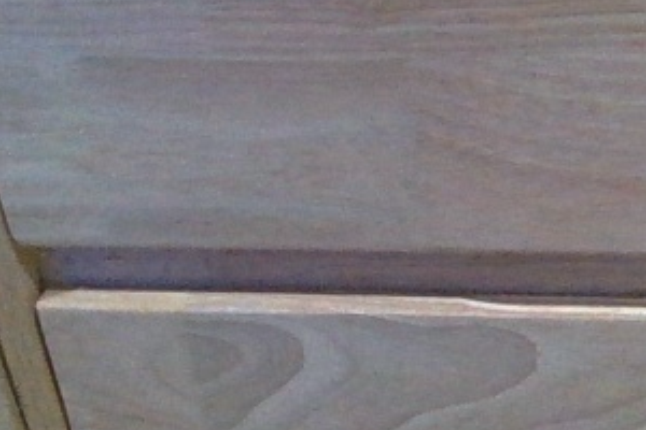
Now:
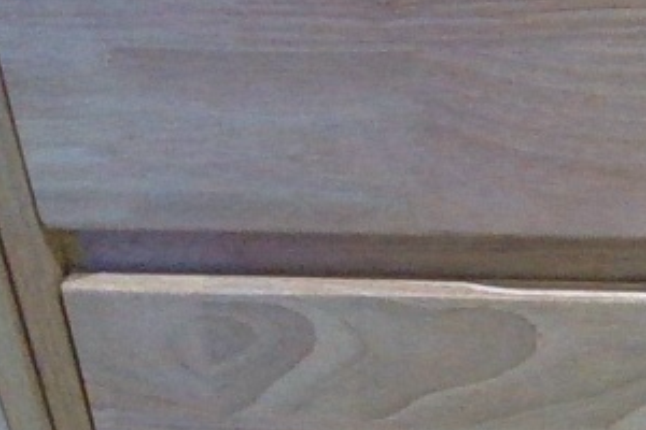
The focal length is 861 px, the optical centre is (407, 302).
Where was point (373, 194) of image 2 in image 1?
[363, 209]
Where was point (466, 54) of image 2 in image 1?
[460, 62]
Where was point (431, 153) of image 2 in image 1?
[424, 166]
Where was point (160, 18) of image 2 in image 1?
[132, 25]
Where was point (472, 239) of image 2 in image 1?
[468, 255]
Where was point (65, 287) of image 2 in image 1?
[40, 305]
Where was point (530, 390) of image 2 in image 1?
[530, 409]
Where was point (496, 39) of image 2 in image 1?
[492, 46]
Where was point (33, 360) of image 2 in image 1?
[9, 379]
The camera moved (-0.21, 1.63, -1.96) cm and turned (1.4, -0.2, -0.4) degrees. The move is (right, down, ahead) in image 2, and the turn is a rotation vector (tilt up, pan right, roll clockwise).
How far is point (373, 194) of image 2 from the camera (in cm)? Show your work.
In image 1: (363, 209)
Lens distortion: small
With the camera's turn undone = (363, 209) rotated by (-1.4, 0.2, 0.4) degrees = (367, 230)
Shift in y = 230 - 194 = 36 px
Pixels from centre = 230 - 302 = -72 px
Depth = (focal length * move down - pixels from centre * move ahead) / shift = (861 * 1.63 - (-72) * (-1.96)) / 36 = (1403.43 - 141.12) / 36 = 1262.31 / 36 = 35.1 cm
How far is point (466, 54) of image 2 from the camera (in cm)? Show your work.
In image 1: (460, 62)
Lens distortion: small
With the camera's turn undone = (460, 62) rotated by (-1.4, 0.2, 0.4) degrees = (464, 85)
Shift in y = 85 - 54 = 31 px
Pixels from centre = 85 - 302 = -217 px
Depth = (focal length * move down - pixels from centre * move ahead) / shift = (861 * 1.63 - (-217) * (-1.96)) / 31 = (1403.43 - 425.32) / 31 = 978.11 / 31 = 31.6 cm
